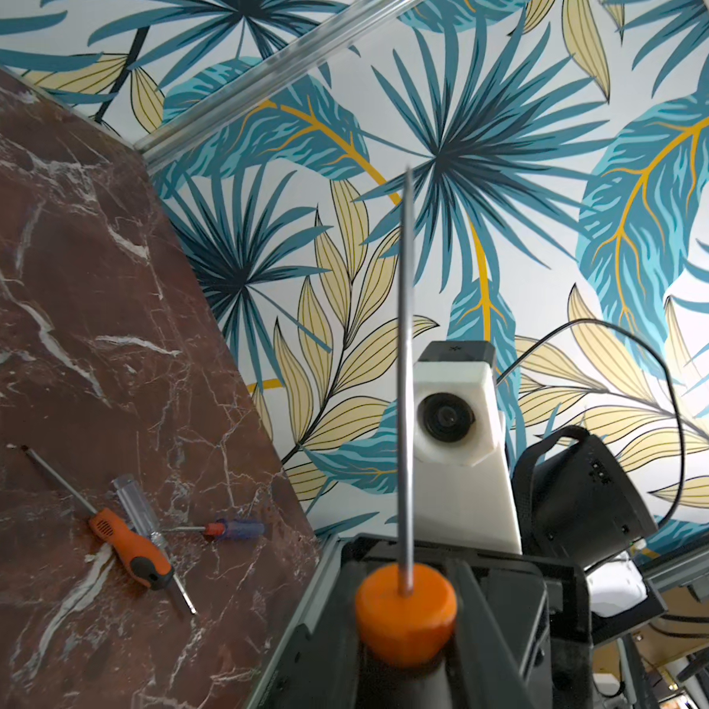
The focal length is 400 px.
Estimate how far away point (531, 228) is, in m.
0.673
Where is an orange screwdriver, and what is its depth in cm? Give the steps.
Pixel: (145, 562)
Endpoints: (20, 446), (168, 583)
Apparent size = √((168 − 20)² + (583 − 446)²) = 202 px
Real size ≈ 15.7 cm
Depth = focal length × real size / apparent size = 400 × 15.7 / 202 = 31.1 cm
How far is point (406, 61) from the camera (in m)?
0.686
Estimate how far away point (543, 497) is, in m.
0.219
